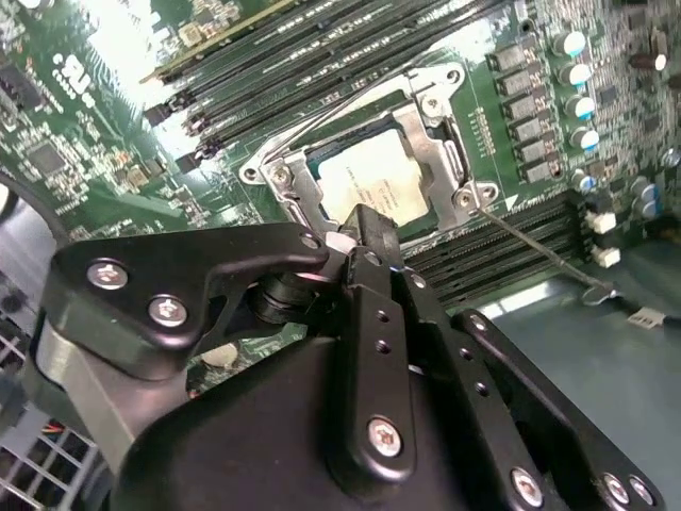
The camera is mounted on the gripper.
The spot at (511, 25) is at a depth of 16.3 centimetres.
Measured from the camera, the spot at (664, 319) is 18.1 centimetres away.
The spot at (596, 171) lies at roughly 19.4 centimetres from the camera.
